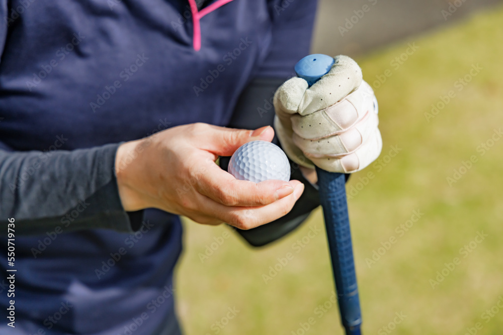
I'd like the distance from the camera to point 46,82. It's roughly 50.0cm from the lens.
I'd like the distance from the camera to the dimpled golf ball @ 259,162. It's roughly 48.0cm from the lens.
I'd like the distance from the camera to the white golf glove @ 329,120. It's roughly 46.6cm from the lens.
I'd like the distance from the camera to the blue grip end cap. It's roughly 46.8cm from the lens.
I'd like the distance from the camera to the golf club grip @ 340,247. It's roughly 51.8cm from the lens.
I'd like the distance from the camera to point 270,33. It's roughly 61.2cm from the lens.
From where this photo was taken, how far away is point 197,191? The camera is 47.1cm from point 197,191.
